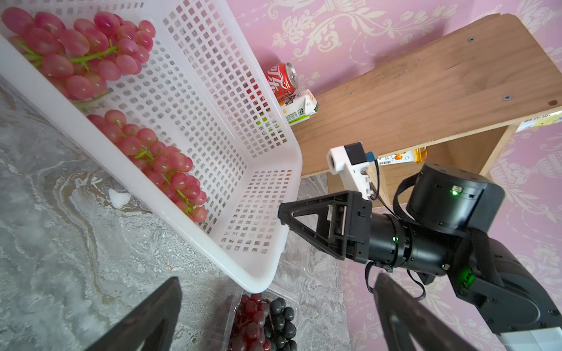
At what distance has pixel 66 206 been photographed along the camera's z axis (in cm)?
17.7

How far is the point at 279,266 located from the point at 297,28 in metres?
0.47

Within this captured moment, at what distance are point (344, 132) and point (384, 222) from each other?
0.803 ft

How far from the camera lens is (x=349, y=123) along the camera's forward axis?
1.435ft

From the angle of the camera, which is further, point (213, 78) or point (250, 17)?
point (250, 17)

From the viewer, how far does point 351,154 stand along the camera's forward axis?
0.896 ft

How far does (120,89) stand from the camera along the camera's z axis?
235 mm

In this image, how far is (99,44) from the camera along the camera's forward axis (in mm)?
198

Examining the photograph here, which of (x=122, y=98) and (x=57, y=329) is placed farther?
(x=122, y=98)

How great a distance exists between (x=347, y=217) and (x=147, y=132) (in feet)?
0.76

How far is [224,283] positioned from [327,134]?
350mm

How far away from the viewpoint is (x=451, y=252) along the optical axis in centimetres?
21.9

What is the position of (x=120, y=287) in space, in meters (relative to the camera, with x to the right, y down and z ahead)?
(-0.158, 0.108, 0.197)

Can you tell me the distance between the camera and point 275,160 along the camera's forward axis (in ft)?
1.31

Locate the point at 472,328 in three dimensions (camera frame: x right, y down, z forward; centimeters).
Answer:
(57.2, 42.9, 57.9)

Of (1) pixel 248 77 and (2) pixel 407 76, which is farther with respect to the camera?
(2) pixel 407 76

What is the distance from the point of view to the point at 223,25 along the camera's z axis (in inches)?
11.37

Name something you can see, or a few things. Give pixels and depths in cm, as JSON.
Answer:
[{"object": "red cola can", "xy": [281, 81], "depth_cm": 40.7}, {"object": "small carton", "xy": [300, 106], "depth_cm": 42.2}]
